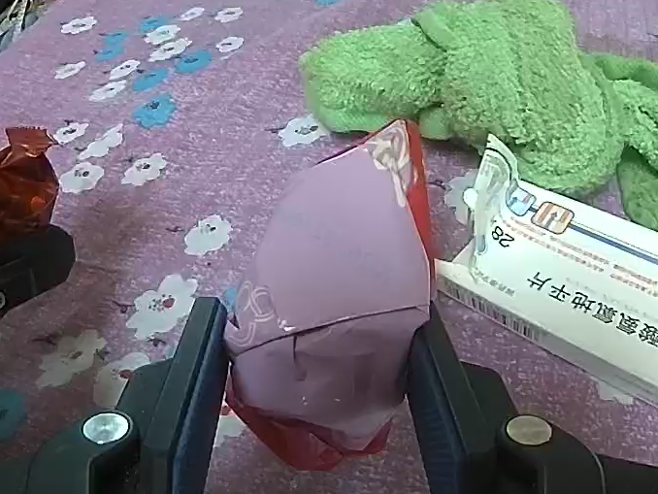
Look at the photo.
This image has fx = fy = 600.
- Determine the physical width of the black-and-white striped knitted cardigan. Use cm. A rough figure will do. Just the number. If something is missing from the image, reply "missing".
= missing
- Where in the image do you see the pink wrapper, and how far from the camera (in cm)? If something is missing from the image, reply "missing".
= (345, 267), 11 cm
